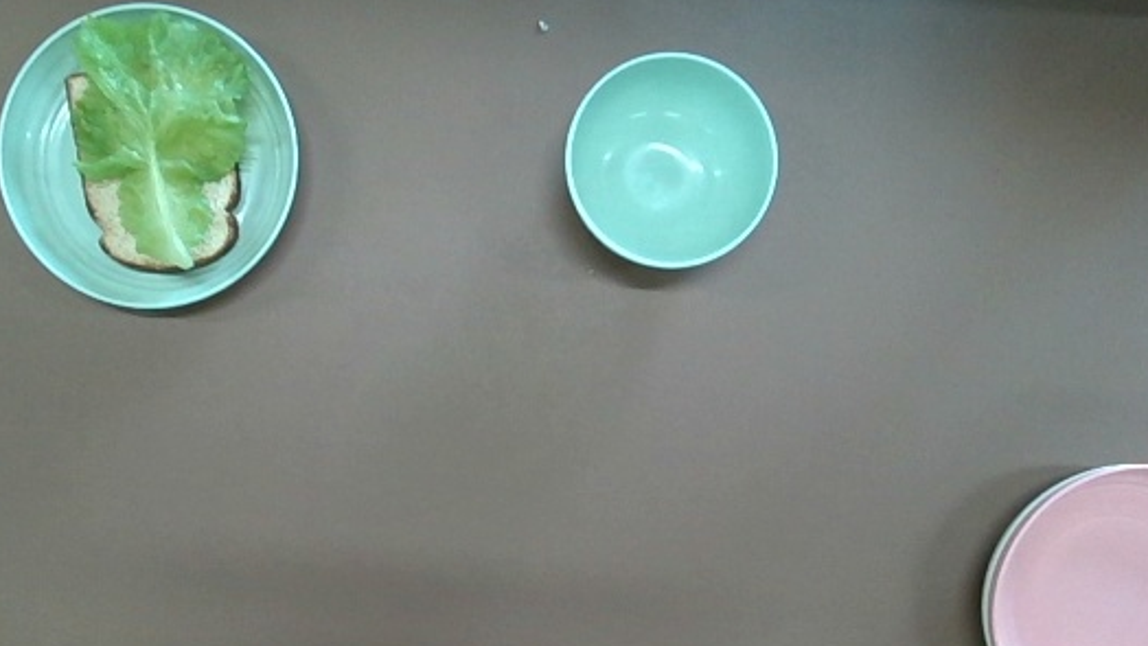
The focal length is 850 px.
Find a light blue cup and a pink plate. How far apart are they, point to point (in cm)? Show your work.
Light blue cup: pixel (673, 141), depth ≈ 56.5 cm
Pink plate: pixel (1076, 607), depth ≈ 58.9 cm
Difference in the image plane ≈ 42.9 cm
Depth difference = 58.9 - 56.5 = 2.4 cm
Straight-line distance = √(difference in the image plane² + depth difference²) = √(42.9² + 2.4²) = 43.0 cm
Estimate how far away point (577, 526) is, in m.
0.59
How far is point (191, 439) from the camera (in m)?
0.59
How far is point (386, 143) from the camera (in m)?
0.58
